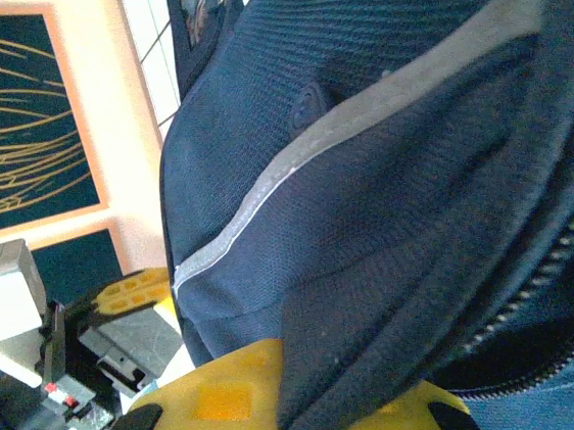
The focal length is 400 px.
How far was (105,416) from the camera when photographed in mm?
225

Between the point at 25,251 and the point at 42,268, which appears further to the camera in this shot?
the point at 42,268

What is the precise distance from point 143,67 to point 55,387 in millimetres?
533

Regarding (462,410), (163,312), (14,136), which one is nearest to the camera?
(462,410)

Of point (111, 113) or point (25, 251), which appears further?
point (111, 113)

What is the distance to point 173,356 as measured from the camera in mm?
264

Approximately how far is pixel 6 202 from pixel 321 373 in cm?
67.5

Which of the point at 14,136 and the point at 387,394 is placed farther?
the point at 14,136

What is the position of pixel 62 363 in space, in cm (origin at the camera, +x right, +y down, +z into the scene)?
(-12.2, 8.1, 21.7)

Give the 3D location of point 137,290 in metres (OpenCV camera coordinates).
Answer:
(-0.099, 0.050, 0.265)

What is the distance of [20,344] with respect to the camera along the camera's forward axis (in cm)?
22.7

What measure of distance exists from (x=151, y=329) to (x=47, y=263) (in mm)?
473

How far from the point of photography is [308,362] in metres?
0.08

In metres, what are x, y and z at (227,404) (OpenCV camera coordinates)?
(-0.011, 0.034, 0.071)

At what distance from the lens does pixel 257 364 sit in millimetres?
77

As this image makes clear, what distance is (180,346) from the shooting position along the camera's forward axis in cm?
26.4

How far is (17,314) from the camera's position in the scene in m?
0.21

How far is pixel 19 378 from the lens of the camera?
0.22 meters

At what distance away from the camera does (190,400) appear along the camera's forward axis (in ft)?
0.21

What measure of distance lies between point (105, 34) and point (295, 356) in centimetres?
73.4

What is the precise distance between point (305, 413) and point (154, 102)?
63.9 centimetres

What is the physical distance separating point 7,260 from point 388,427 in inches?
8.62

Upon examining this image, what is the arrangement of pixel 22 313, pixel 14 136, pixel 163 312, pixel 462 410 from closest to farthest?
pixel 462 410 < pixel 22 313 < pixel 163 312 < pixel 14 136
